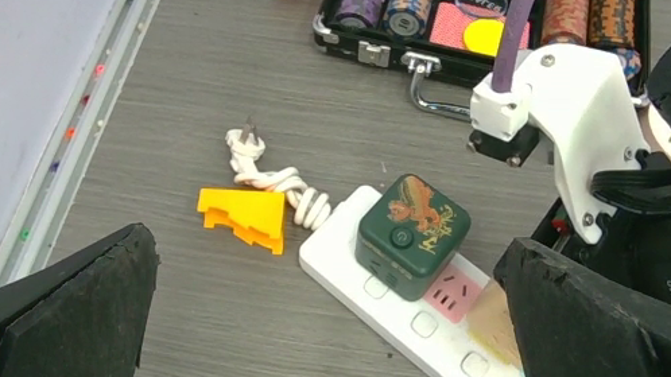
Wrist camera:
More than 100 millimetres wide: is that true of the dark green cube? Answer yes or no. no
How far is the dark green cube from where the picture was taken in millimeters? Just the number. 369
